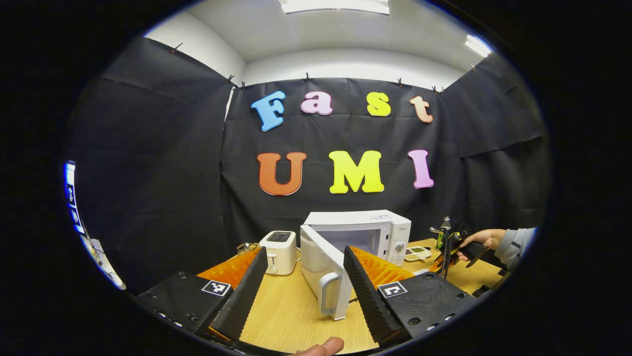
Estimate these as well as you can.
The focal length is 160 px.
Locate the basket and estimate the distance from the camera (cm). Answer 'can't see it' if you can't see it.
can't see it
